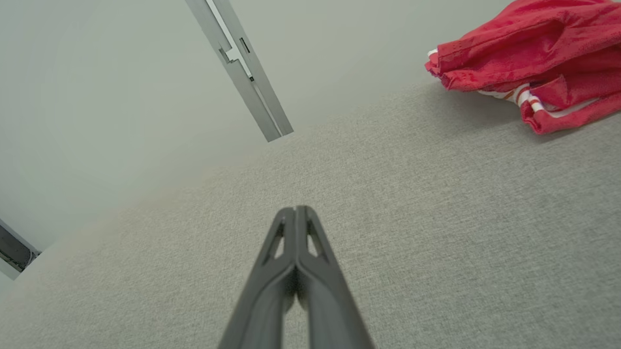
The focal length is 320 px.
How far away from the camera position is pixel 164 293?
0.301 metres

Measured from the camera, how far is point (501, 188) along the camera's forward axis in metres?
0.244

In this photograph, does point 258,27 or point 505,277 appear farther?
point 258,27

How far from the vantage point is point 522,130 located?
0.934 feet

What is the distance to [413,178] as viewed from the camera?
0.290 m

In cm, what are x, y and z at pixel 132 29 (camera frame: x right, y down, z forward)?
(-40.4, -33.1, 71.0)

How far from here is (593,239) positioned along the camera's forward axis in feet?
0.628

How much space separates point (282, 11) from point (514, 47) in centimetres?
53.9

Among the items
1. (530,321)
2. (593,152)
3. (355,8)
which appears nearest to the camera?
(530,321)

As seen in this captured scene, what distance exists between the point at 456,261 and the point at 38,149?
111.2 cm

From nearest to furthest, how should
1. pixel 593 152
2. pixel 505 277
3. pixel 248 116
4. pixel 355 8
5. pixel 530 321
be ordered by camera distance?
1. pixel 530 321
2. pixel 505 277
3. pixel 593 152
4. pixel 355 8
5. pixel 248 116

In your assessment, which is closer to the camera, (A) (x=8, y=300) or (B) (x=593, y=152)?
(B) (x=593, y=152)

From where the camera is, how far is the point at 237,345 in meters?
0.059

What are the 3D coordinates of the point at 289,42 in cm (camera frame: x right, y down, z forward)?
(-4.6, -29.5, 73.2)

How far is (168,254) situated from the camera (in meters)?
0.354

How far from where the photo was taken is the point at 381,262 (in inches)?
9.19

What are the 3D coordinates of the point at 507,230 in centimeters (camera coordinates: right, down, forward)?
(12.8, 3.7, 21.7)

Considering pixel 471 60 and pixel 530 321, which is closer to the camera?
pixel 530 321

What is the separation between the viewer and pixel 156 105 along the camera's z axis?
0.805 m

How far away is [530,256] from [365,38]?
63.4 centimetres

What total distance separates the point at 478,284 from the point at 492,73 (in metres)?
0.176

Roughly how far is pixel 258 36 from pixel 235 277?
60.0 cm

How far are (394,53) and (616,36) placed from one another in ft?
1.798
